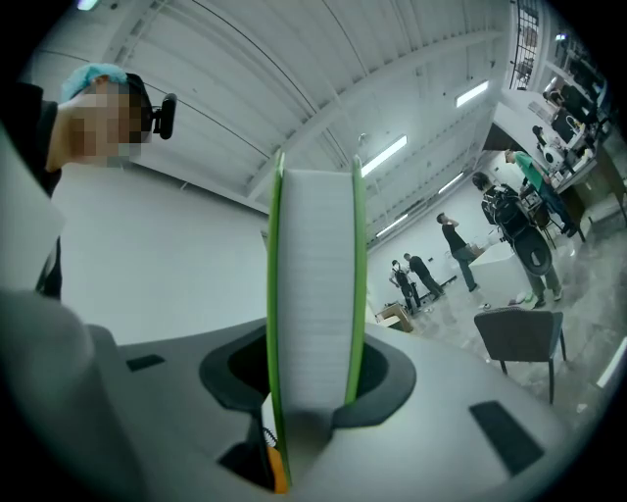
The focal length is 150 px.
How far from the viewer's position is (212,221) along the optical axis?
1.285m

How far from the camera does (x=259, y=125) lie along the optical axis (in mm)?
1206

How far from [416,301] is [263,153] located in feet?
15.872

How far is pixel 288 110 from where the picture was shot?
118.8cm

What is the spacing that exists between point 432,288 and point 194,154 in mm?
5635

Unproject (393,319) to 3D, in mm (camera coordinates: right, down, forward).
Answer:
(1362, 1247, 2185)

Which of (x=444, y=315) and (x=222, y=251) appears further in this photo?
(x=444, y=315)

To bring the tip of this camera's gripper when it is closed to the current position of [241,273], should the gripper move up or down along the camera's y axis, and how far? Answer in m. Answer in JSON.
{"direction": "down", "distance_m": 0.193}

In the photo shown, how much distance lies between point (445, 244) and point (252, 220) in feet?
17.579

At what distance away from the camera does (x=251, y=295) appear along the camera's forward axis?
117.5 cm

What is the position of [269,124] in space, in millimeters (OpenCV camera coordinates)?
(-436, -1238, 1241)

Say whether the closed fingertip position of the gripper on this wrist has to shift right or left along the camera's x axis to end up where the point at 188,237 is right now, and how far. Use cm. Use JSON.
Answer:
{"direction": "left", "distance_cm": 98.1}

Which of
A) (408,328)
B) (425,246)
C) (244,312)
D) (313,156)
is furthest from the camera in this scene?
(425,246)

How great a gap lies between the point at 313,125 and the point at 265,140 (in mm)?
535

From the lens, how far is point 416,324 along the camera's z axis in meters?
2.712

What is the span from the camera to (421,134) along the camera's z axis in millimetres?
1986

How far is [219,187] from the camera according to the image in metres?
1.401

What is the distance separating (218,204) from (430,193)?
16.841 ft

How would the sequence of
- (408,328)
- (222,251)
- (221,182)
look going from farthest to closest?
1. (408,328)
2. (221,182)
3. (222,251)

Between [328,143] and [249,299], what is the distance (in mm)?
1987

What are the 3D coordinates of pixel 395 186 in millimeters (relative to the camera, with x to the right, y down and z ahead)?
(1948, -1381, 3117)

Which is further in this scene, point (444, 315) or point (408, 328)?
point (408, 328)

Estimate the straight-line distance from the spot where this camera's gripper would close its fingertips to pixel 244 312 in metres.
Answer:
1.152

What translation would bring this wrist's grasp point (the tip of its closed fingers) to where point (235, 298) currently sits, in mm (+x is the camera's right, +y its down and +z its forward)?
(-588, 358, 934)

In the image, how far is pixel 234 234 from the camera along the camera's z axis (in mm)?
1437

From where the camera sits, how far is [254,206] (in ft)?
5.960

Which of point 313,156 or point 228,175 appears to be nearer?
point 228,175
